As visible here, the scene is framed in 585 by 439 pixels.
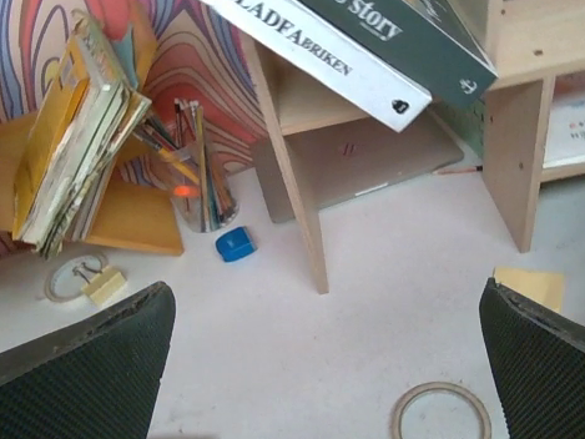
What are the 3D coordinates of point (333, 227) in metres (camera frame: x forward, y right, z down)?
(0.688, 0.059, 0.012)

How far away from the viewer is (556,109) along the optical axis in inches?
21.30

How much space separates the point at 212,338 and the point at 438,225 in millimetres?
326

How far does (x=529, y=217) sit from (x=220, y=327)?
1.282 ft

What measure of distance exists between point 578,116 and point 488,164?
5.37 inches

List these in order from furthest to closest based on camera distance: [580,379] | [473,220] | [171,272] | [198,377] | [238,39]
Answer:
1. [238,39]
2. [171,272]
3. [473,220]
4. [198,377]
5. [580,379]

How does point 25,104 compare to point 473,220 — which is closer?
point 473,220

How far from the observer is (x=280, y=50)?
34.4 cm

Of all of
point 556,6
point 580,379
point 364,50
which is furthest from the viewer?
point 556,6

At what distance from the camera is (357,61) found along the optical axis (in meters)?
0.35

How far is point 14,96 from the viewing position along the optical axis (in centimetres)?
73.0

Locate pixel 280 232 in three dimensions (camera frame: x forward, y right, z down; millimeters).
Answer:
(708, -17, 19)

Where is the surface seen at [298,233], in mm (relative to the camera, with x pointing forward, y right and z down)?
(697, 10, 21)

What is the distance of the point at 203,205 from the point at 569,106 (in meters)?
0.49

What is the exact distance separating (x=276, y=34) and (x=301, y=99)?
132 mm

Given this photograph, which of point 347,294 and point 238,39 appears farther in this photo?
point 238,39

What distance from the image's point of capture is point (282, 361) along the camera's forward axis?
1.824 feet

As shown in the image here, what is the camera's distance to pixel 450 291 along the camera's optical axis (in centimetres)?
56.6

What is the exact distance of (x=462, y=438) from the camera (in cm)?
44.6

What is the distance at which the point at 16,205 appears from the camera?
624 millimetres

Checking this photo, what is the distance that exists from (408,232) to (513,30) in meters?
0.28

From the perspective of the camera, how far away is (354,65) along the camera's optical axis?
35.3cm

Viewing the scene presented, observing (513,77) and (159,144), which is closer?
(513,77)
